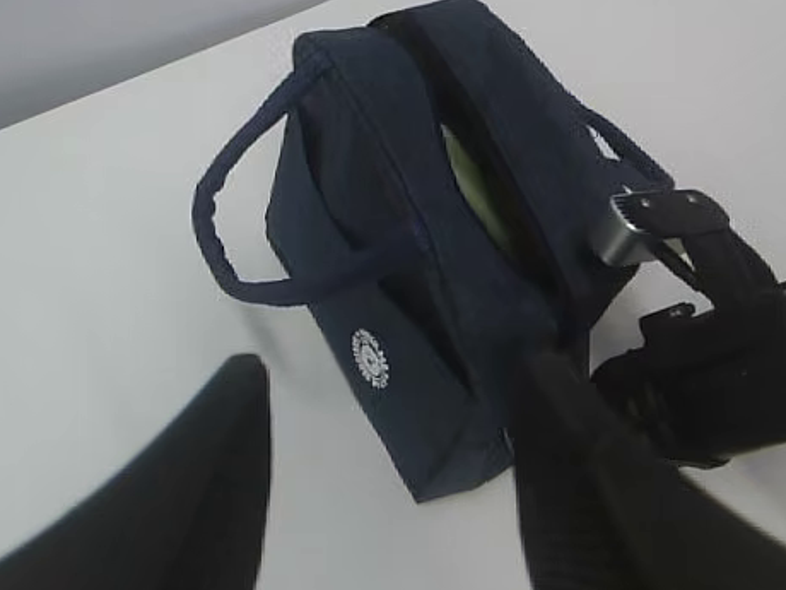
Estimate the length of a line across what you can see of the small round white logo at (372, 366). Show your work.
Real size ≈ 3.3 cm
Opposite edges: (357, 330), (382, 388)
Apparent size = √((382 - 357)² + (388 - 330)²) = 63 px
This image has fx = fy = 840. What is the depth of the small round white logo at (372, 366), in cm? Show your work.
Distance from the camera = focal length · real size / apparent size = 840 · 3.3 / 63 = 44.0 cm
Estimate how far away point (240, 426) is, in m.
0.098
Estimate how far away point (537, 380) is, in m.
0.109
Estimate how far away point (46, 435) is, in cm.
49.0
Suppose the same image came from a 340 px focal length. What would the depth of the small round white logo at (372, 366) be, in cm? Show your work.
Distance from the camera = focal length · real size / apparent size = 340 · 3.3 / 63 = 17.8 cm
